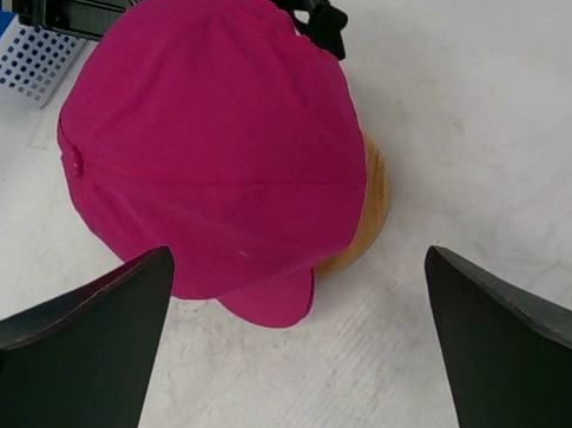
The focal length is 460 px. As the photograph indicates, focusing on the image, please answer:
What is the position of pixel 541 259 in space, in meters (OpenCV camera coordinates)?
(0.201, 0.036, 0.353)

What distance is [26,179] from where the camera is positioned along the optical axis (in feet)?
1.749

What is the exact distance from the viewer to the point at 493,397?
0.098 metres

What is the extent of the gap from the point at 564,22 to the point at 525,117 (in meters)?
0.093

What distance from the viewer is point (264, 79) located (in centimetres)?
19.7

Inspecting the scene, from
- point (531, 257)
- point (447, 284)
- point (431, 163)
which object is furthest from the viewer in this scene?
point (431, 163)

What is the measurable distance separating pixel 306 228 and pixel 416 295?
0.195 m

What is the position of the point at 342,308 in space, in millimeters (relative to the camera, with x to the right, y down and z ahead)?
(49, 80, 393)

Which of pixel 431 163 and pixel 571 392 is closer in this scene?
pixel 571 392

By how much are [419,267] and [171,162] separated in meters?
0.252

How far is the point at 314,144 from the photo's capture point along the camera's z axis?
0.206 m

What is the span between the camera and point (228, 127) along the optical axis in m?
0.194

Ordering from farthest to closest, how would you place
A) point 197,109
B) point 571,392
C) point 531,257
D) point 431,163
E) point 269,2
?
1. point 431,163
2. point 531,257
3. point 269,2
4. point 197,109
5. point 571,392

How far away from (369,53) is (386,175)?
12.9 cm

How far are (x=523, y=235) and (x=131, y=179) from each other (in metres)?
0.303

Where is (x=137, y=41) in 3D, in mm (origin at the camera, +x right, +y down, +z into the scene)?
(-65, -76, 203)

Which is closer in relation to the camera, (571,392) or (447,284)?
(571,392)

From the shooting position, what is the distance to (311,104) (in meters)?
0.205

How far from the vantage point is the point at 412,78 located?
16.34 inches

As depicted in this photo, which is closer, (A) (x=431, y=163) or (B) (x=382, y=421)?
(B) (x=382, y=421)

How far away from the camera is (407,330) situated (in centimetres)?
37.3

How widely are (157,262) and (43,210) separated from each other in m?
0.445

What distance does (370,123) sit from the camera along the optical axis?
1.373ft
